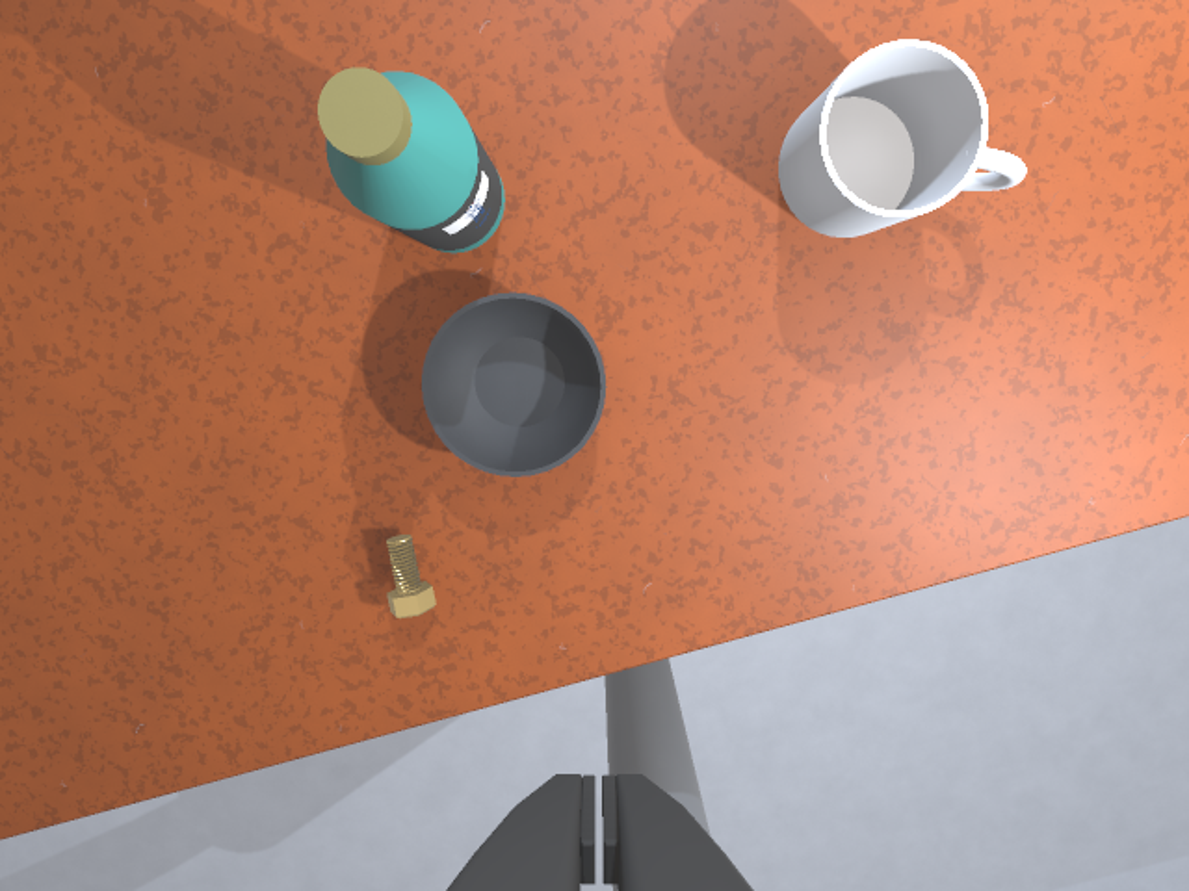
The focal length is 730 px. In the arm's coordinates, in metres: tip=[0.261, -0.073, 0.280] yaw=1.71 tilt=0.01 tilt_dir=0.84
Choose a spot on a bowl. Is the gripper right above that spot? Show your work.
Bowl: at (513, 385)
Spot straight below the gripper: (593, 449)
Gap right in the picture: about -0.048 m
Gap up in the picture: about 0.040 m
Picture right, in the arm's axes = (cos(yaw), sin(yaw)) = (cos(1.71), sin(1.71)) = (-0.139, 0.990)
Picture up, in the arm's axes = (-sin(yaw), cos(yaw)) = (-0.990, -0.139)
Move = gap right * picture right + gap up * picture up = -0.048 * (-0.139, 0.990) + 0.040 * (-0.990, -0.139) = (-0.033, -0.053) m
New position = tip + move = (0.261, -0.073) + (-0.033, -0.053) = (0.228, -0.126) m
Distance to move = sqrt((-0.033)^2 + (-0.053)^2) = 0.062 m
Lined up (within 0.02 m)? 0.062 >= 0.02, so no
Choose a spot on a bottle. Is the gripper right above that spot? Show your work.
Bottle: at (409, 158)
Spot straight below the gripper: (593, 449)
Gap right in the picture: about -0.071 m
Gap up in the picture: about 0.138 m
Picture right, in the arm's axes = (cos(yaw), sin(yaw)) = (cos(1.71), sin(1.71)) = (-0.139, 0.990)
Picture up, in the arm's axes = (-sin(yaw), cos(yaw)) = (-0.990, -0.139)
Move = gap right * picture right + gap up * picture up = -0.071 * (-0.139, 0.990) + 0.138 * (-0.990, -0.139) = (-0.127, -0.089) m
New position = tip + move = (0.261, -0.073) + (-0.127, -0.089) = (0.134, -0.162) m
Distance to move = sqrt((-0.127)^2 + (-0.089)^2) = 0.155 m
Lined up (within 0.02 m)? 0.155 >= 0.02, so no
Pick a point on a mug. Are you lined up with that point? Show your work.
Mug: at (890, 142)
Spot straight below the gripper: (593, 449)
Gap right in the picture: about 0.170 m
Gap up in the picture: about 0.178 m
Picture right, in the arm's axes = (cos(yaw), sin(yaw)) = (cos(1.71), sin(1.71)) = (-0.139, 0.990)
Picture up, in the arm's axes = (-sin(yaw), cos(yaw)) = (-0.990, -0.139)
Move = gap right * picture right + gap up * picture up = 0.170 * (-0.139, 0.990) + 0.178 * (-0.990, -0.139) = (-0.200, 0.144) m
New position = tip + move = (0.261, -0.073) + (-0.200, 0.144) = (0.061, 0.071) m
Distance to move = sqrt((-0.200)^2 + 0.144^2) = 0.246 m
Lined up (within 0.02 m)? 0.246 >= 0.02, so no
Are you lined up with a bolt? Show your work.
Bolt: at (407, 581)
Spot straight below the gripper: (593, 449)
Gap right in the picture: about -0.113 m
Gap up in the picture: about -0.078 m
Picture right, in the arm's axes = (cos(yaw), sin(yaw)) = (cos(1.71), sin(1.71)) = (-0.139, 0.990)
Picture up, in the arm's axes = (-sin(yaw), cos(yaw)) = (-0.990, -0.139)
Move = gap right * picture right + gap up * picture up = -0.113 * (-0.139, 0.990) + (-0.078) * (-0.990, -0.139) = (0.093, -0.101) m
New position = tip + move = (0.261, -0.073) + (0.093, -0.101) = (0.354, -0.174) m
Distance to move = sqrt(0.093^2 + (-0.101)^2) = 0.137 m
Lined up (within 0.02 m)? 0.137 >= 0.02, so no
